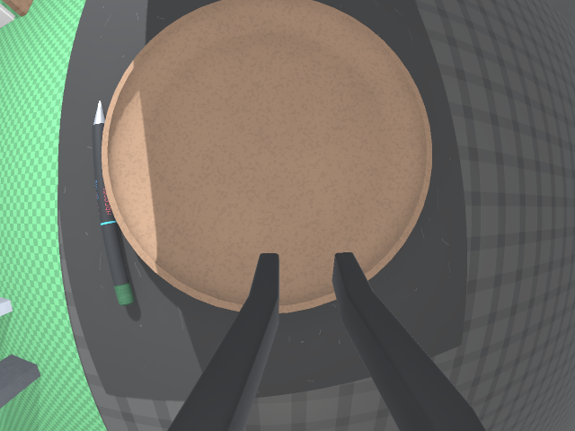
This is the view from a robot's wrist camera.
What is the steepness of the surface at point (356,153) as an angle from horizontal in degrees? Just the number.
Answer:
0
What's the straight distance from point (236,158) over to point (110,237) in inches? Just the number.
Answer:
3.7
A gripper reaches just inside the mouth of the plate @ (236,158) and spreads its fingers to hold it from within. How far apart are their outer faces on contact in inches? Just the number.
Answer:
7.6
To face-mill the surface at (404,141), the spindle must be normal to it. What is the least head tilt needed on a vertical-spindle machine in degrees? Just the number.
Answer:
28
